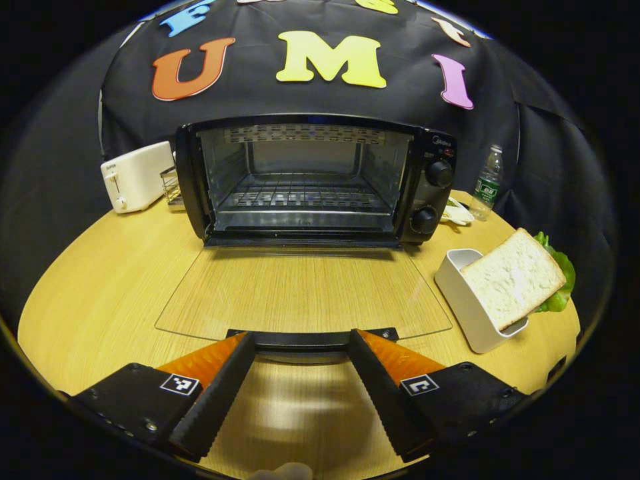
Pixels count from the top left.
<question>What's the z-distance of the black electric oven at [315, 180] from the camera? (Unit: cm) Answer in JSON.</question>
<answer>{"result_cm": 39.5}</answer>
<question>The white toaster at [136, 177] vs the white holder at [469, 307], which is nearer the lens? Answer in JSON.</question>
<answer>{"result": "white holder"}</answer>
<question>Can you tell how far the spot at [356, 335] is from the camera? (Unit: cm) Answer in JSON.</question>
<answer>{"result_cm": 13.2}</answer>
